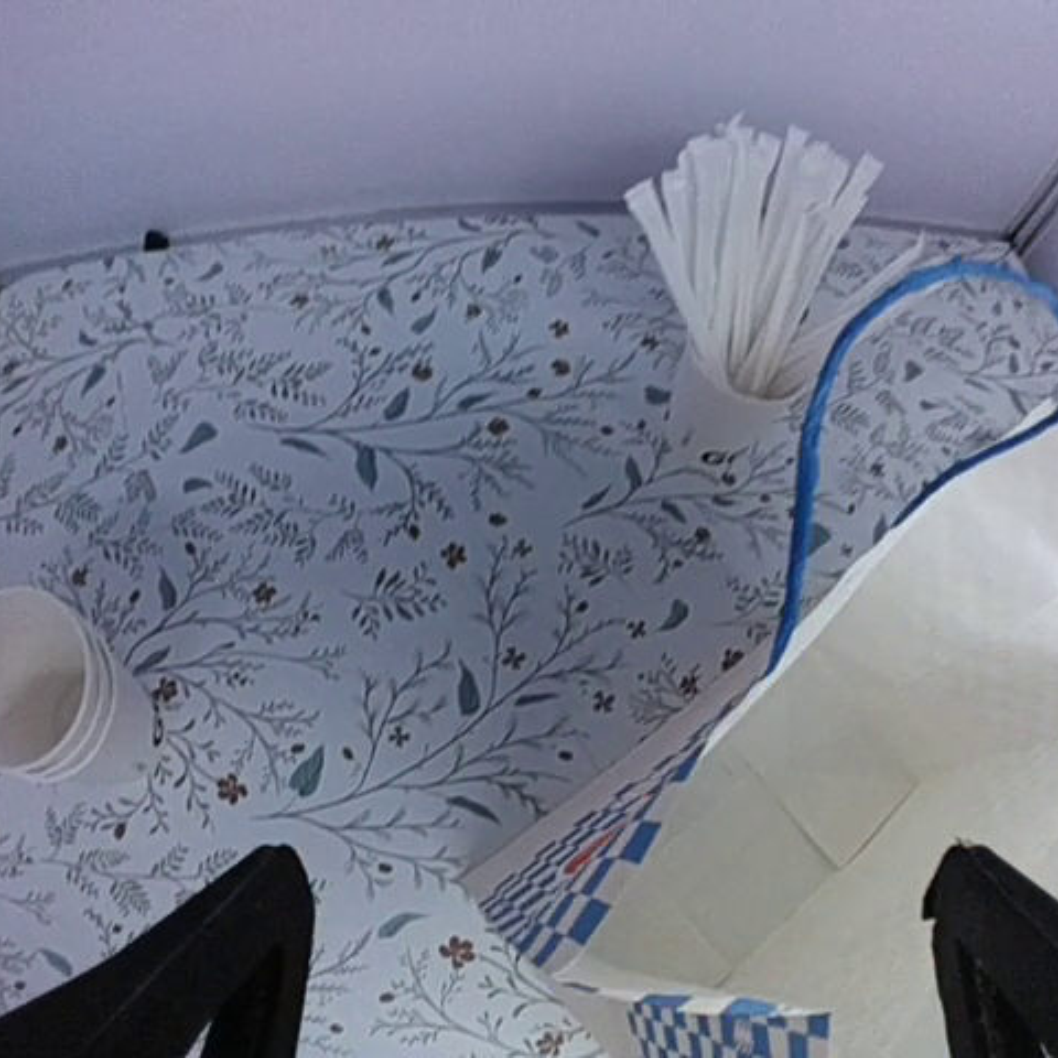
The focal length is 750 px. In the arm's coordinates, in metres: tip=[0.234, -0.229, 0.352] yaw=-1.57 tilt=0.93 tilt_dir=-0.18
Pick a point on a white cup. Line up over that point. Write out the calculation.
White cup: at (40, 706)
Where the gripper would land: (486, 872)
Error right in the picture ≈ -0.264 m
Error up in the picture ≈ 0.057 m
Picture right, in the arm's axes = (cos(yaw), sin(yaw)) = (cos(-1.57), sin(-1.57)) = (0.001, -1.000)
Picture up, in the arm's axes = (-sin(yaw), cos(yaw)) = (1.000, 0.001)
Move = error right × picture right + error up × picture up = -0.264 × (0.001, -1.000) + 0.057 × (1.000, 0.001) = (0.057, 0.264) m
Goal = tip + move = (0.234, -0.229) + (0.057, 0.264) = (0.291, 0.035) m
Distance to move = √(0.057² + 0.264²) = 0.270 m
Lined up before moving (within 0.02 m)? 0.270 ≥ 0.02, so no
